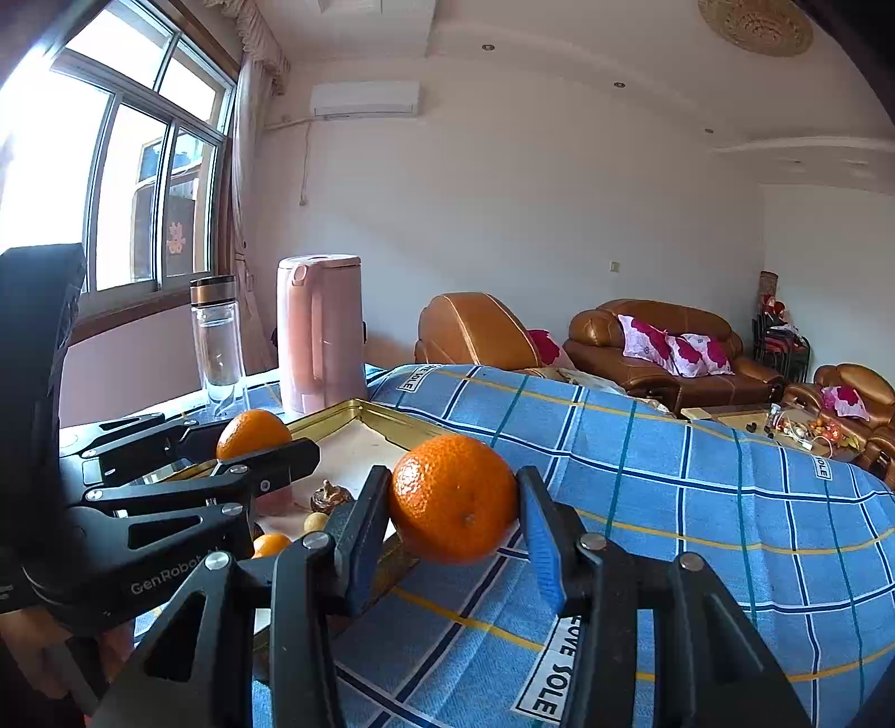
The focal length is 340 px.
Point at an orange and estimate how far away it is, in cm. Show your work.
Location: (452, 496)
Edges: (396, 528), (511, 470)
Size in pixels = sqrt((511 - 396)**2 + (528 - 470)**2) = 129 px
Real size ~ 4.1 cm
Depth = focal length * real size / size in pixels = 340 * 4.1 / 129 = 10.8 cm
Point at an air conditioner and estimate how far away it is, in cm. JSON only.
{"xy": [358, 99], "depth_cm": 175.4}
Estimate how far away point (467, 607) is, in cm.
20.4
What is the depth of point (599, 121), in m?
2.10
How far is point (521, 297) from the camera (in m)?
2.58
